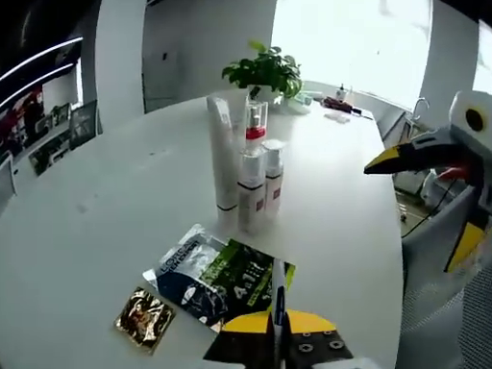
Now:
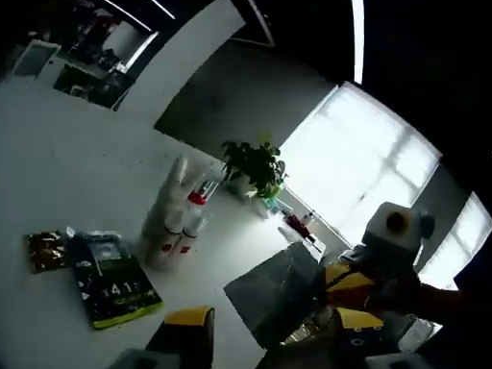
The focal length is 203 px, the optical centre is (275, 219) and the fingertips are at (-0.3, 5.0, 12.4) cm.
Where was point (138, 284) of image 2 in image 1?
[257, 265]
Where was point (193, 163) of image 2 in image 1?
[230, 99]
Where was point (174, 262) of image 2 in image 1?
[272, 213]
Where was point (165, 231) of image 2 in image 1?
[247, 189]
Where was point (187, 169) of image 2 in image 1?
[229, 108]
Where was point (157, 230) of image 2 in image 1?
[237, 195]
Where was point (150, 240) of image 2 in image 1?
[238, 211]
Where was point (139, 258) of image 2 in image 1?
[236, 236]
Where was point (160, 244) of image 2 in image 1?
[252, 206]
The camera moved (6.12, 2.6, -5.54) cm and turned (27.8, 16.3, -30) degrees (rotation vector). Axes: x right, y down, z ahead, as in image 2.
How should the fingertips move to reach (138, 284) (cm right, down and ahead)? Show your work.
Match in image 1: (257, 265)
Lens distortion: too large to triangulate
Depth by eye ≈ 23.1 cm
Right of the camera ≈ -19.6 cm
Down from the camera ≈ 9.4 cm
From the fingertips = (right, down, depth) - fingertips = (-19.6, 9.4, 23.1) - (-0.3, 5.0, 12.4) = (-19.3, 4.4, 10.7) cm
If I closed now, would that point be between the fingertips? no
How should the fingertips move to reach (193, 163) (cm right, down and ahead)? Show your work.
Match in image 1: (230, 99)
Lens distortion: too large to triangulate
Depth by eye ≈ 27.1 cm
Right of the camera ≈ -11.9 cm
Down from the camera ≈ -8.1 cm
From the fingertips = (right, down, depth) - fingertips = (-11.9, -8.1, 27.1) - (-0.3, 5.0, 12.4) = (-11.6, -13.1, 14.7) cm
If I closed now, would that point be between the fingertips? no
